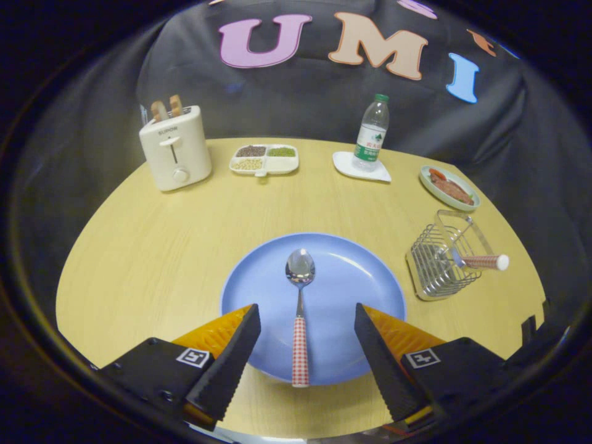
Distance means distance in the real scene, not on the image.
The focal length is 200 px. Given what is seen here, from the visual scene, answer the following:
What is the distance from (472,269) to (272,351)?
224 mm

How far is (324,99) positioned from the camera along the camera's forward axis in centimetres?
54.4

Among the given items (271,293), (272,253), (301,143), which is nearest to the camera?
(271,293)

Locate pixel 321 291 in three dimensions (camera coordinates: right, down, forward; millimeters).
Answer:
(29, 93, 222)

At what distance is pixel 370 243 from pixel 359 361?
19.6 centimetres

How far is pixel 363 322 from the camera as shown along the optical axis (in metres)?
0.12

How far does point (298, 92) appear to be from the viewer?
0.53 meters

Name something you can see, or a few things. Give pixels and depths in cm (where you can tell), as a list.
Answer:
- white toaster (175, 148): 29.4 cm
- round wooden table (163, 246): 26.1 cm
- wire cutlery holder (443, 263)
- spoon (300, 302): 20.4 cm
- water bottle (371, 132)
- matching red checked handle (484, 261): 13.1 cm

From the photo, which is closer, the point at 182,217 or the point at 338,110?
the point at 182,217

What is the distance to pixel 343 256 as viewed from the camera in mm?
254

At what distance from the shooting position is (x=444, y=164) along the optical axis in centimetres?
61.2

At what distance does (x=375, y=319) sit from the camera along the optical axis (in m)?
0.11

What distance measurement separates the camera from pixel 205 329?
9.8cm

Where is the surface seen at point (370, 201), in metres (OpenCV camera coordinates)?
(0.145, -0.048, 0.374)

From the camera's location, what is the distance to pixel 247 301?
0.20m

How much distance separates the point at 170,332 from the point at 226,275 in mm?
118

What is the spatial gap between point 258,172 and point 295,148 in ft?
0.55
